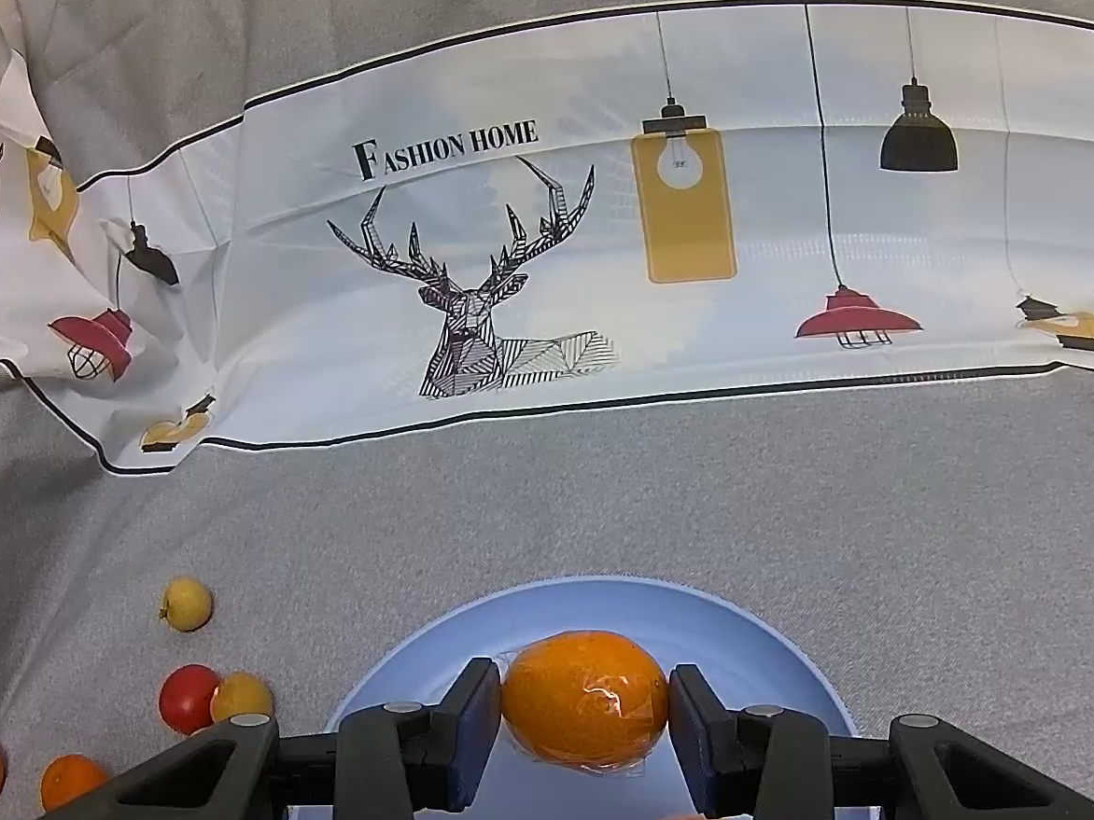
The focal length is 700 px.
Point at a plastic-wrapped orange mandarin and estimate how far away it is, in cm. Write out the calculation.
Pixel: (585, 699)
Endpoints: (584, 631), (584, 770)
Span in pixels = 770 - 631 = 139 px
True span ≈ 2.8 cm
Depth = focal length × true span / span in pixels = 700 × 2.8 / 139 = 14.1 cm
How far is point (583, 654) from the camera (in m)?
0.14
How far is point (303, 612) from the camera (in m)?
0.32
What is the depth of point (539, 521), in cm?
33.5
